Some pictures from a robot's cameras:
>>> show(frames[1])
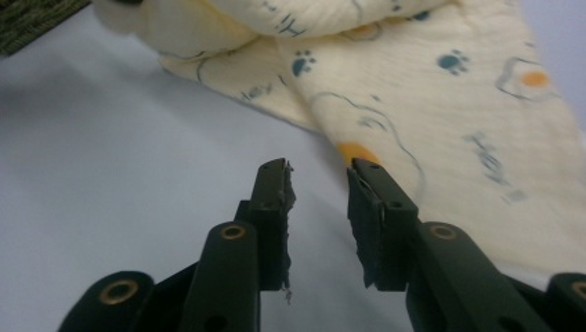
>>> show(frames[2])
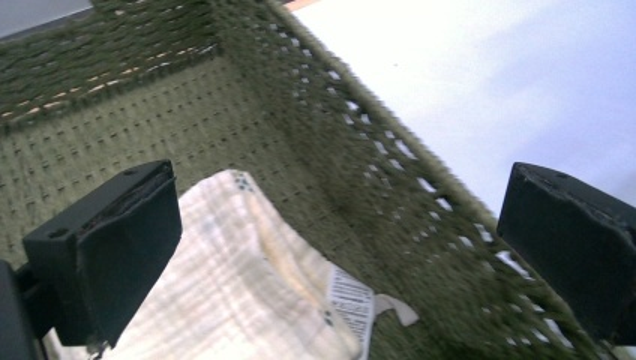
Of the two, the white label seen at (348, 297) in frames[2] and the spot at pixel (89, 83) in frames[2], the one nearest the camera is the white label seen at (348, 297) in frames[2].
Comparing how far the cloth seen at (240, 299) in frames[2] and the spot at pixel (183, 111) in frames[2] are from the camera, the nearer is the cloth seen at (240, 299) in frames[2].
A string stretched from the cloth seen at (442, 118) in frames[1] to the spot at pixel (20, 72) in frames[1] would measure 31.2cm.
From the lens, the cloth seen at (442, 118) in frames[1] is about 15.0cm away.
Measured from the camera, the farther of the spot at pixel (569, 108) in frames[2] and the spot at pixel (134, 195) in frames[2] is the spot at pixel (569, 108) in frames[2].
